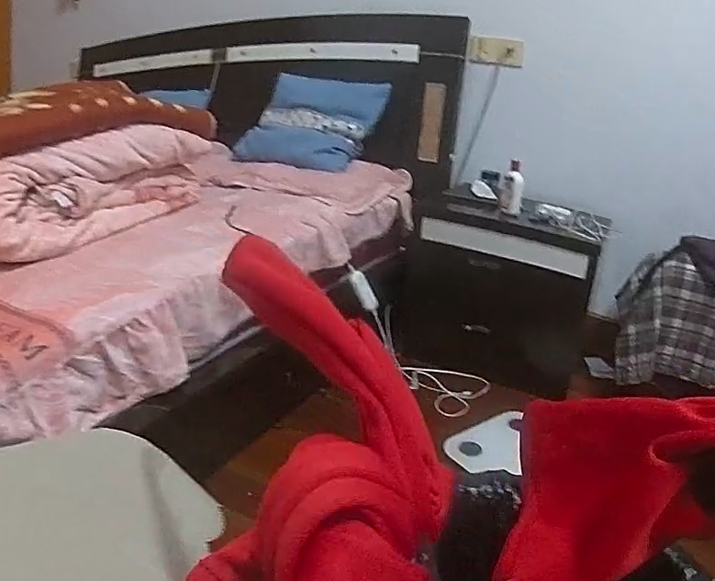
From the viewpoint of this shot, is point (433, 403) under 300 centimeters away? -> Yes
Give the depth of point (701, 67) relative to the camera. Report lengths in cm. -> 134.0 centimeters
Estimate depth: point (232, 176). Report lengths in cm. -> 163.3 centimeters
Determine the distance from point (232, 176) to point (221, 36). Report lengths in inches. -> 31.2 inches
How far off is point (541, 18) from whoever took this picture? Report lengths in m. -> 1.521 meters
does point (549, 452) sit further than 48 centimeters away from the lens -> No
